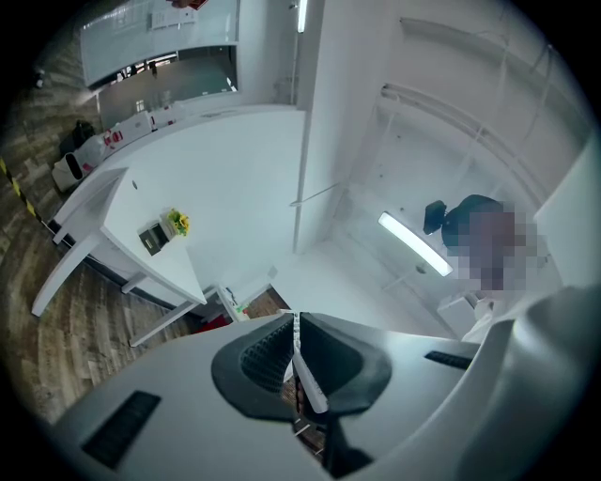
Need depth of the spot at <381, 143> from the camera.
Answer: 173.7 cm
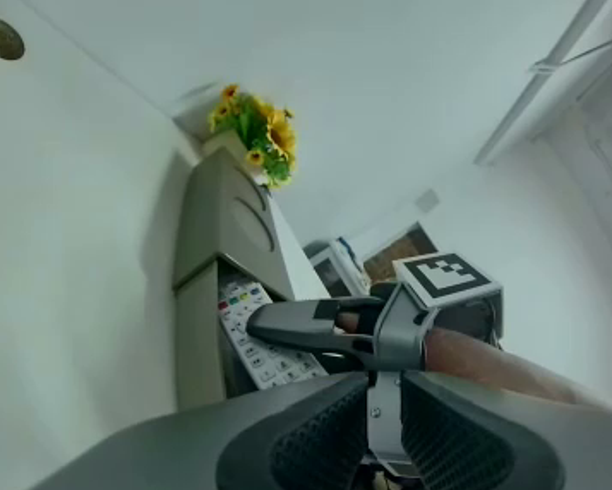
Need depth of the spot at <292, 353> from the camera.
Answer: 20.2 cm
